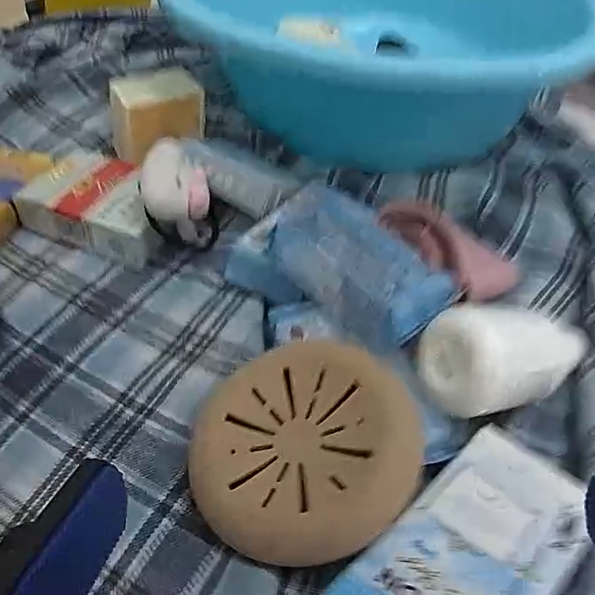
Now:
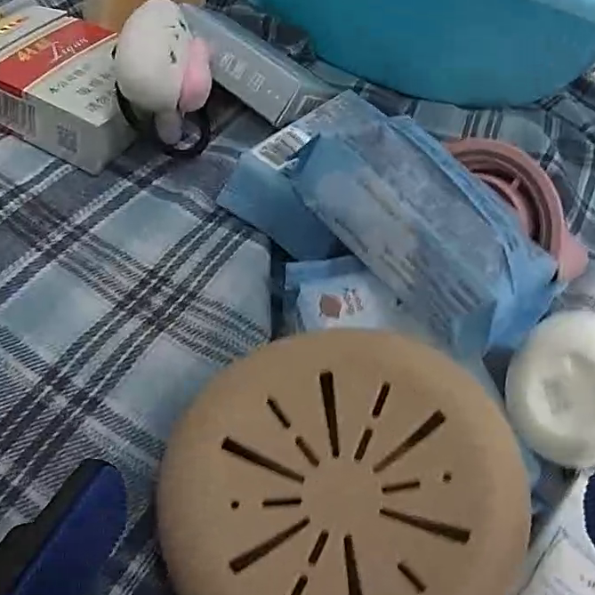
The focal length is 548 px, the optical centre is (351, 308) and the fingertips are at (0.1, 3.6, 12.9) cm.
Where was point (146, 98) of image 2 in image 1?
[165, 214]
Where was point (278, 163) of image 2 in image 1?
[260, 245]
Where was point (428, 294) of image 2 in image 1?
[353, 313]
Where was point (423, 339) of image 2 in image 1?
[353, 341]
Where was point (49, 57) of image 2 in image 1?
[96, 190]
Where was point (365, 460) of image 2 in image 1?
[311, 417]
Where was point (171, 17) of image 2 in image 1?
[175, 154]
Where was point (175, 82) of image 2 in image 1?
[183, 200]
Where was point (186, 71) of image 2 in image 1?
[190, 192]
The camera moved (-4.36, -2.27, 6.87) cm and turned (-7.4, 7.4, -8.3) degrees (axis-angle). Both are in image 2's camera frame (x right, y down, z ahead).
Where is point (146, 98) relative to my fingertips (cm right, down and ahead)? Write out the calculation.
Match in image 1: (165, 214)
Lens distortion: too large to triangulate
Depth: about 15.4 cm
Right of the camera: about -6.4 cm
Down from the camera: about -6.6 cm
Offset = (right, down, depth) - fingertips = (-6.4, -6.6, 15.4) - (0.1, 3.6, 12.9) = (-6.5, -10.2, 2.5) cm
Between the fingers? no
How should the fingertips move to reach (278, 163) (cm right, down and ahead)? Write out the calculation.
Match in image 1: (260, 245)
Lens distortion: small
With the camera's turn undone = (260, 245) rotated by (7.4, -7.4, 8.3) degrees = (198, 150)
Parallax in x = 198 - 278 = -80 px
Pixels from centre = 198 - 351 = -153 px
Depth = (focal length * move right - pixels from centre * move ahead) / parallax = (548 * (-4.36) - (-153) * 6.87) / (-80) = (-2389.28 - (-1051.11)) / (-80) = -1338.17 / (-80) = 16.7 cm
Right of the camera: about -2.3 cm
Down from the camera: about -4.6 cm
Offset = (right, down, depth) - fingertips = (-2.3, -4.6, 16.7) - (0.1, 3.6, 12.9) = (-2.4, -8.2, 3.8) cm
Between the fingers? no
